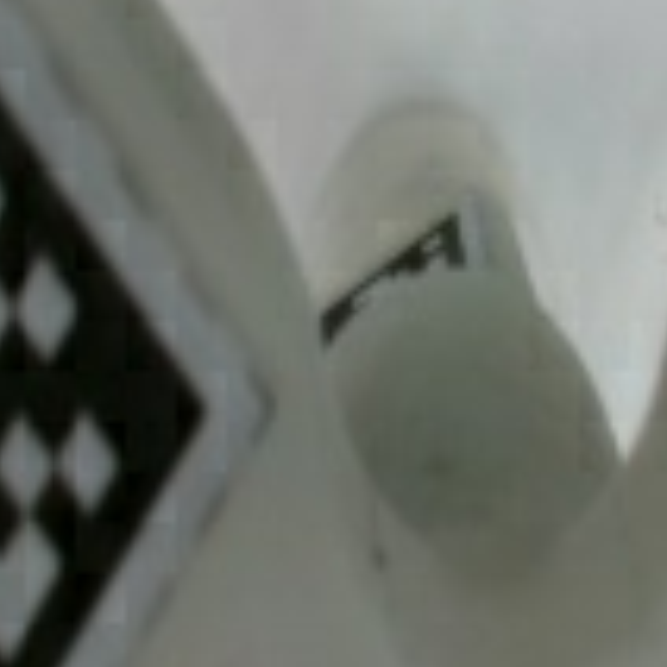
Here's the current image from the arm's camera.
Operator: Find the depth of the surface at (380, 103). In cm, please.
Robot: Roughly 16.4 cm.
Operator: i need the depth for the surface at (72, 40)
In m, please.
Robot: The camera is 0.054 m from the surface at (72, 40).
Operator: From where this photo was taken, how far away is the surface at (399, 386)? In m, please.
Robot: Estimated at 0.099 m.
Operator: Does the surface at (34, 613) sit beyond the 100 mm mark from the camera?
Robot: no
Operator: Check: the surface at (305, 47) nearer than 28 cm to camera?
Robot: yes
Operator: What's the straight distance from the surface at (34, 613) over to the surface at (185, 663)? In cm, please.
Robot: It's about 0.9 cm.
